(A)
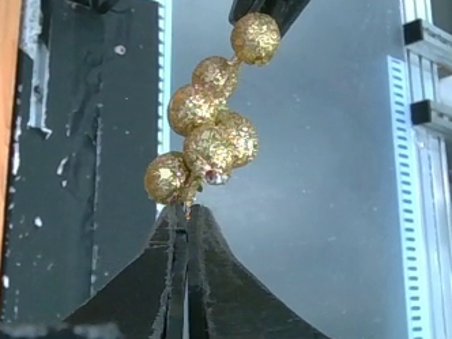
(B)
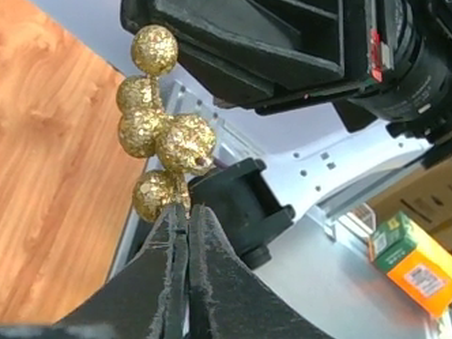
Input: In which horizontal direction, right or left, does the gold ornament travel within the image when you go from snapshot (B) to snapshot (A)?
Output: Right
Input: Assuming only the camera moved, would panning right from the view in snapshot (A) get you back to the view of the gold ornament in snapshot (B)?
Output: Yes
